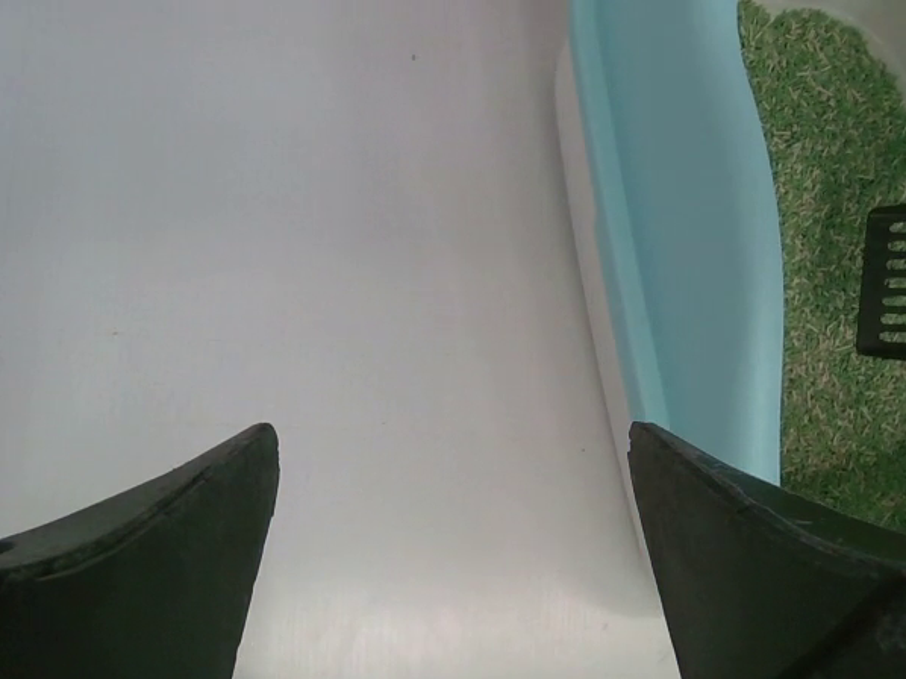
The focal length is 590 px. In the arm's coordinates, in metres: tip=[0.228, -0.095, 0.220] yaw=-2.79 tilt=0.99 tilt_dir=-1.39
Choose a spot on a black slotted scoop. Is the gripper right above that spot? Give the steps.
Black slotted scoop: pixel (900, 303)
Spot straight below the gripper: (372, 427)
Offset right in the image: about 0.318 m
Offset up in the image: about 0.075 m
Image right, in the arm's axes = (cos(yaw), sin(yaw)) = (cos(-2.79), sin(-2.79)) = (-0.939, -0.344)
Image up, in the arm's axes = (-sin(yaw), cos(yaw)) = (0.344, -0.939)
Move = offset right * image right + offset up * image up = 0.318 * (-0.939, -0.344) + 0.075 * (0.344, -0.939) = (-0.273, -0.180) m
Goal = tip + move = (0.228, -0.095) + (-0.273, -0.180) = (-0.045, -0.275) m
Distance to move = sqrt((-0.273)^2 + (-0.180)^2) = 0.327 m
Lined up (within 0.02 m)? 0.327 >= 0.02, so no
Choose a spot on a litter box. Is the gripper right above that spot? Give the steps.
Litter box: pixel (664, 152)
Spot straight below the gripper: (372, 427)
Offset right in the image: about 0.118 m
Offset up in the image: about 0.125 m
Image right, in the arm's axes = (cos(yaw), sin(yaw)) = (cos(-2.79), sin(-2.79)) = (-0.939, -0.344)
Image up, in the arm's axes = (-sin(yaw), cos(yaw)) = (0.344, -0.939)
Move = offset right * image right + offset up * image up = 0.118 * (-0.939, -0.344) + 0.125 * (0.344, -0.939) = (-0.068, -0.158) m
Goal = tip + move = (0.228, -0.095) + (-0.068, -0.158) = (0.160, -0.253) m
Distance to move = sqrt((-0.068)^2 + (-0.158)^2) = 0.172 m
Lined up (within 0.02 m)? 0.172 >= 0.02, so no
